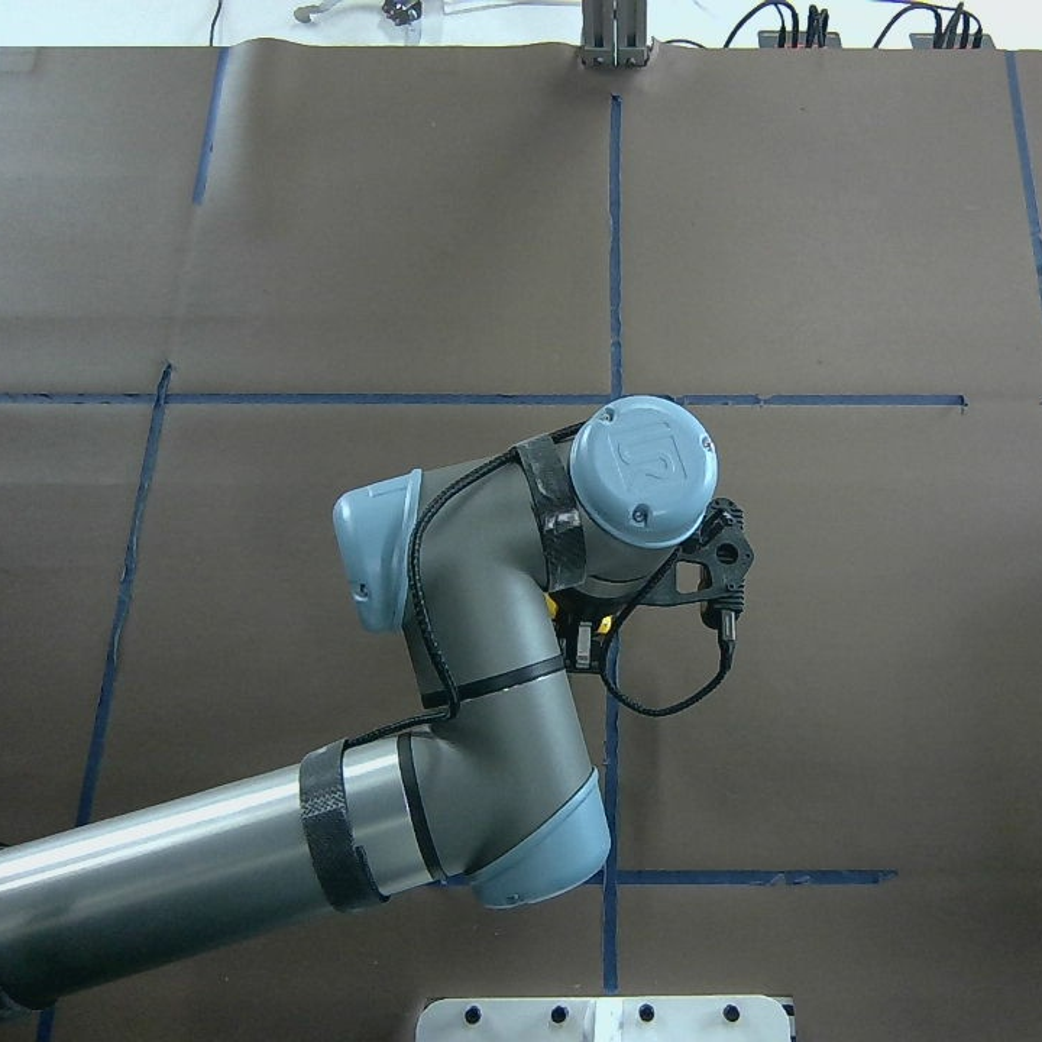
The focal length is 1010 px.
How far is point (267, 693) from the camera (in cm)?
80.0
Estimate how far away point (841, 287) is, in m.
0.940
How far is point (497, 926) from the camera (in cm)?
74.1
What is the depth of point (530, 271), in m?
0.942
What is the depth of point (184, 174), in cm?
98.0
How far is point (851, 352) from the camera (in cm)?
91.8
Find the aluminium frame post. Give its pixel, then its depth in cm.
(612, 34), 99.2 cm
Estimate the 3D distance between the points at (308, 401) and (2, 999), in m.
0.544
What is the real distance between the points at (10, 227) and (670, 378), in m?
0.640
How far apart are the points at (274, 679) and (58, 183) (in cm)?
55.2
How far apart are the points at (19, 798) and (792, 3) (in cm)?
108.7
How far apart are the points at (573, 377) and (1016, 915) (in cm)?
56.0
